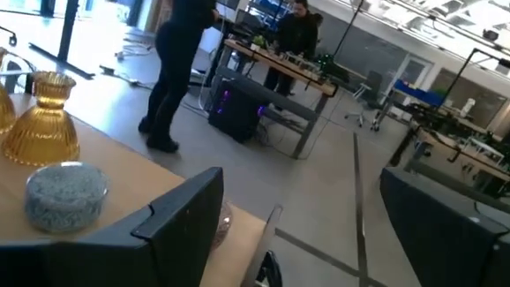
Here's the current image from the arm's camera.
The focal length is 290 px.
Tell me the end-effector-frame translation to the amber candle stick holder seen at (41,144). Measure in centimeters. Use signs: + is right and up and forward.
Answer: -27.2, -6.7, 18.4
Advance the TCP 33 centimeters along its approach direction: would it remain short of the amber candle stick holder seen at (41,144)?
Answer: No
